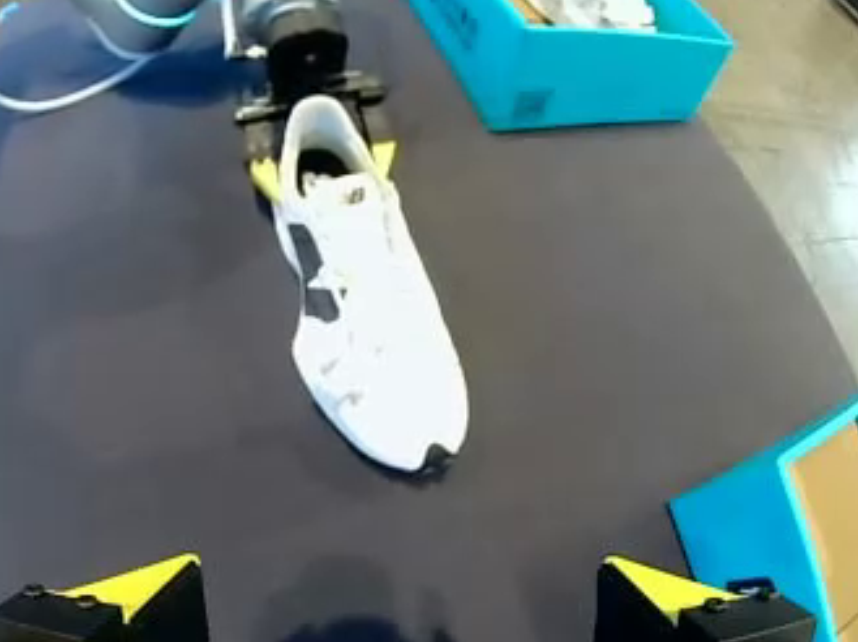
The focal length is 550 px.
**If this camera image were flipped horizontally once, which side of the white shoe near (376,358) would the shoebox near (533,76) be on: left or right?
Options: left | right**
left

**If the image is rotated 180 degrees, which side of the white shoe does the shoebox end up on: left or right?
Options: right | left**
left

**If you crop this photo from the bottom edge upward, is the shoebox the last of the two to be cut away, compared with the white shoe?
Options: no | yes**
yes

